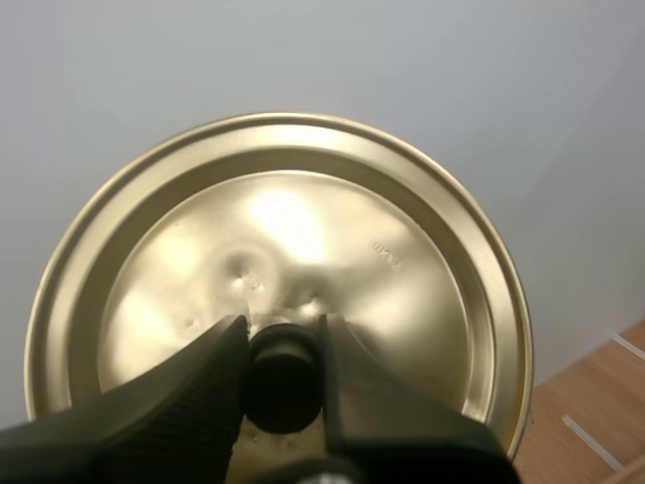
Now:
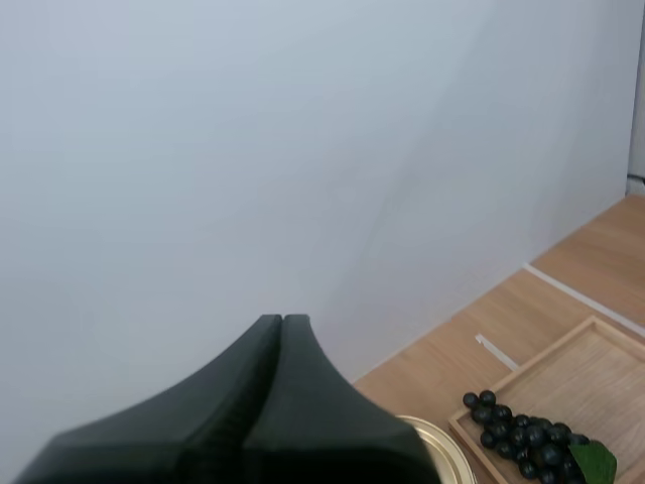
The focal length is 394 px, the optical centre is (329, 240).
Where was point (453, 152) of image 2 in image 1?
[551, 227]
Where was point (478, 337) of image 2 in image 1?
[565, 419]
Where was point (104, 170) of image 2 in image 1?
hidden
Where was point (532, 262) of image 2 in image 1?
[623, 334]
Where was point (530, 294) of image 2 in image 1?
[625, 374]
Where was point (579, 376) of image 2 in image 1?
out of view
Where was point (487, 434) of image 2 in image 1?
out of view
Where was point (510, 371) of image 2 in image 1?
[612, 470]
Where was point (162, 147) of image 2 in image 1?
hidden
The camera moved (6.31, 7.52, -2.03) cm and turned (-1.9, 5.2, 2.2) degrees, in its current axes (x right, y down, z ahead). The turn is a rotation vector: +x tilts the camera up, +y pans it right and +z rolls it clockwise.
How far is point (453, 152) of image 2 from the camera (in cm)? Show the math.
In image 1: (551, 227)
Lens distortion: small
Without the rotation = (551, 227) rotated by (1.9, -5.2, -2.2) degrees = (506, 207)
Disparity in y = 207 − 152 = 55 px
Pixels from centre = 207 − 240 = -33 px
Depth = (focal length × move down − pixels from centre × move ahead) / disparity = (394 × 7.52 − (-33) × (-2.03)) / 55 = (2962.88 − 66.99) / 55 = 2895.89 / 55 = 52.7 cm
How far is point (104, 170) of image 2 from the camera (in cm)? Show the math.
In image 1: hidden, so can't triangulate
Depth ≈ 35.2 cm
